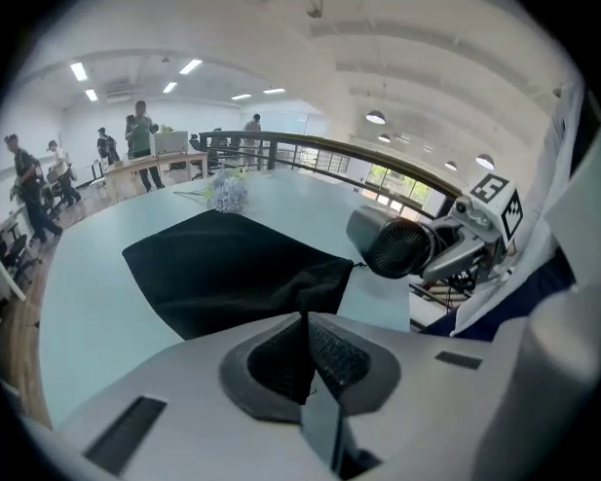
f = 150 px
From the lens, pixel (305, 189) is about 635 mm away.
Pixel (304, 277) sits 211 mm from the camera.
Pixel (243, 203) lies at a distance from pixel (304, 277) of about 244 mm.
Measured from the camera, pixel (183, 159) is 1287 mm away.
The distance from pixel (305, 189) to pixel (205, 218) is 451 mm.
